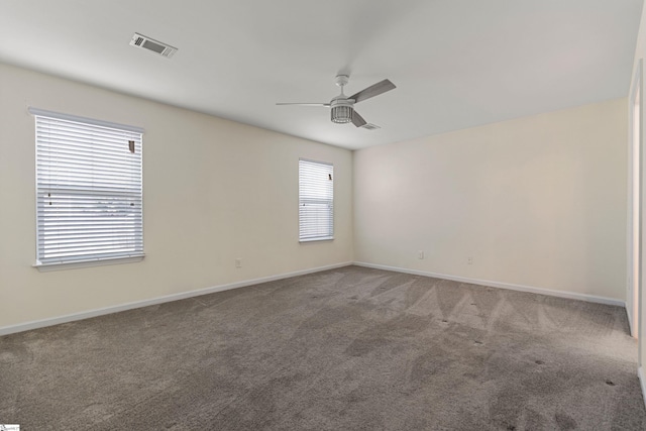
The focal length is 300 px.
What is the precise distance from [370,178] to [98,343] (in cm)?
517

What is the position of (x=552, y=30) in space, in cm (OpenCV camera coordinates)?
(178, -143, 230)

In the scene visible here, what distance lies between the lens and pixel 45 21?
2.21 m

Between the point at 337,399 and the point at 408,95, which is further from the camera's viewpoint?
the point at 408,95

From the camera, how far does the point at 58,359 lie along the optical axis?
7.82 feet

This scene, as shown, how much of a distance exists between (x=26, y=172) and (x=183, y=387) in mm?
2767

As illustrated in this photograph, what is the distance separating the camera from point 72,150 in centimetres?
324

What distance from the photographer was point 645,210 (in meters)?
1.90

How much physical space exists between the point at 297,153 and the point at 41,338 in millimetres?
4206

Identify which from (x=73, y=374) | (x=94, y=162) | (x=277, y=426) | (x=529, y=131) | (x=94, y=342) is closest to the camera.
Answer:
(x=277, y=426)

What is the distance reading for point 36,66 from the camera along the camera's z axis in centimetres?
289

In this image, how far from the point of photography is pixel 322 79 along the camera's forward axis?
3.13 meters

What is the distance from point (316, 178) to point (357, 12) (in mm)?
3933

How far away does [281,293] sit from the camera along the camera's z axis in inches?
171

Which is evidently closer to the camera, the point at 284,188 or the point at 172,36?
the point at 172,36

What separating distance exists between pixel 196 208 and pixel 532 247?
16.1 feet

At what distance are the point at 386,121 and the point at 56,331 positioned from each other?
4749 mm

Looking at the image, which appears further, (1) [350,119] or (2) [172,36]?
(1) [350,119]

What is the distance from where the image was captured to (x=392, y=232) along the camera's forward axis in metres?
5.98

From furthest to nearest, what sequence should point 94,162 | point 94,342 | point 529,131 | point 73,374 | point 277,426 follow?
1. point 529,131
2. point 94,162
3. point 94,342
4. point 73,374
5. point 277,426

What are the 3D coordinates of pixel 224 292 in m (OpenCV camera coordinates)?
(-1.47, 1.14, 4.40)

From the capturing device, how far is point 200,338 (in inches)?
110

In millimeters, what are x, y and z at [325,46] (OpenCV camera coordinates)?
(22, -1443, 2531)
